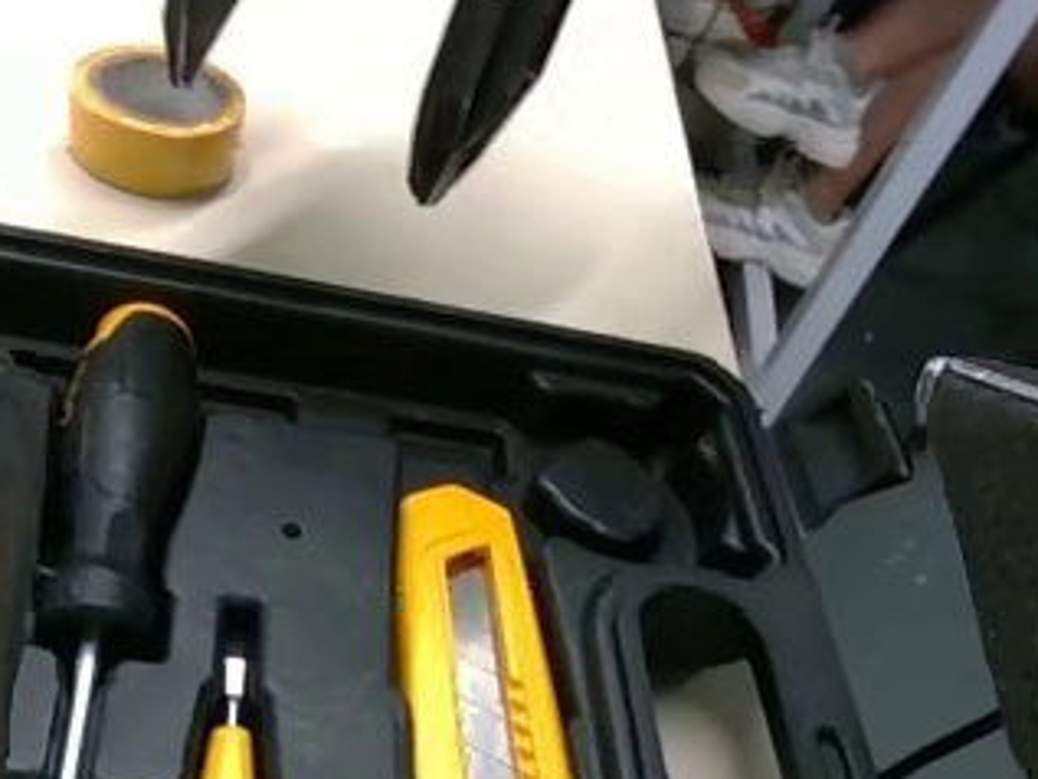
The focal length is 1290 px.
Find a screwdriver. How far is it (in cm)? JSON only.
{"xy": [129, 423], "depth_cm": 24.2}
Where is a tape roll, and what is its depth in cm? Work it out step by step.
Location: (145, 132)
Edge pixels: (69, 106), (236, 140)
Size in pixels = √((236 - 69)² + (140 - 106)²) = 170 px
Real size ≈ 4.4 cm
Distance = focal length × real size / size in pixels = 1290 × 4.4 / 170 = 33.4 cm
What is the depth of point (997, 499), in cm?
9.1
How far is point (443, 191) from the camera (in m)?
0.323
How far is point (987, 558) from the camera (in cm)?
9.2
